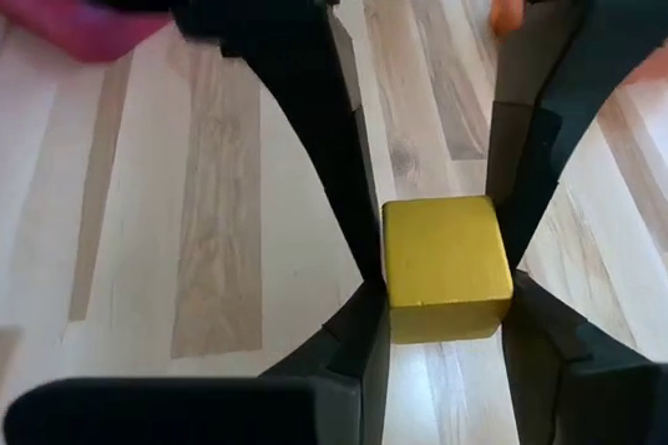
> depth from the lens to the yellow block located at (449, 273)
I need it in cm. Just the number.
9.7
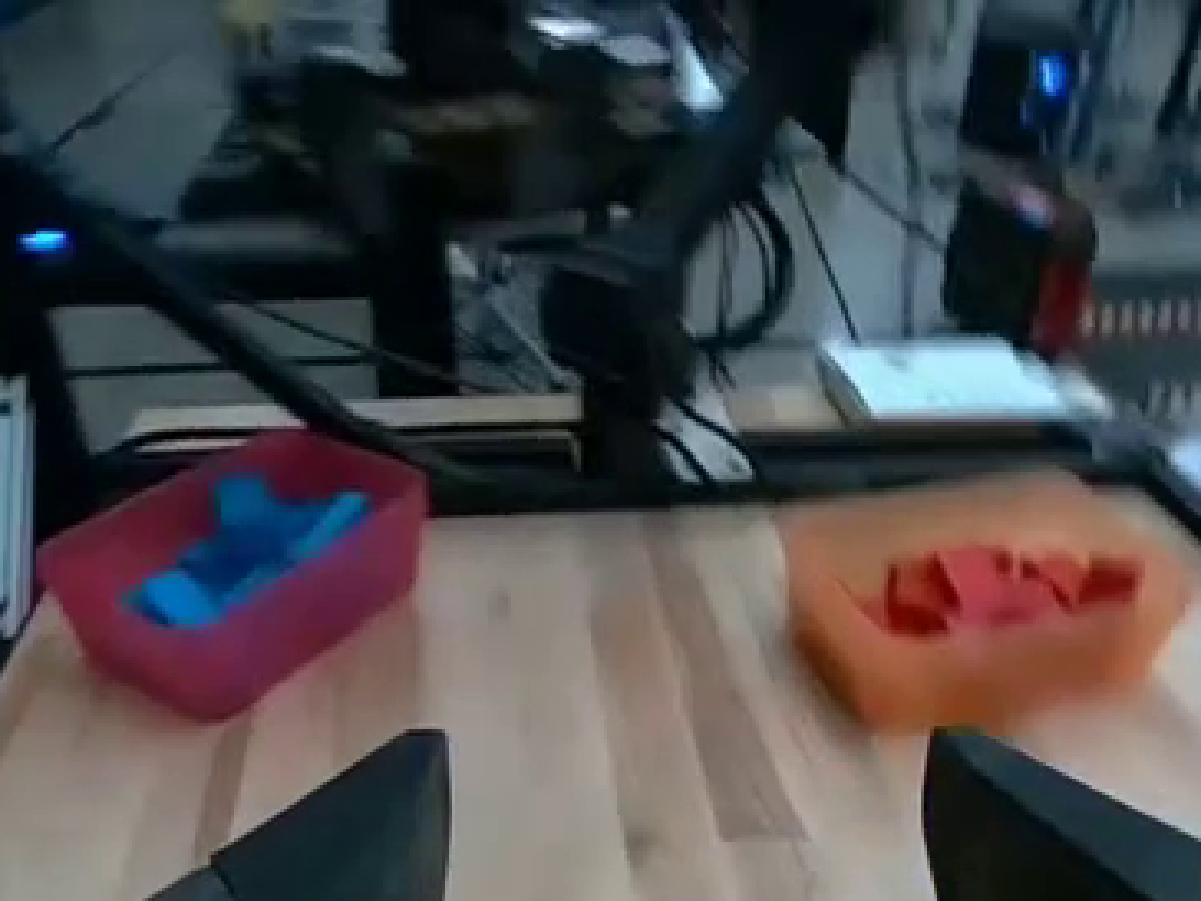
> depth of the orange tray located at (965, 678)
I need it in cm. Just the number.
52.5
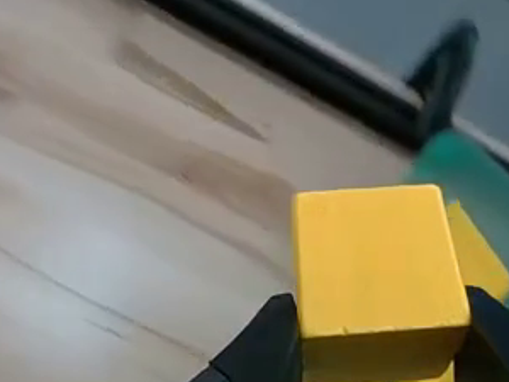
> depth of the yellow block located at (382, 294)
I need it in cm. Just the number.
9.6
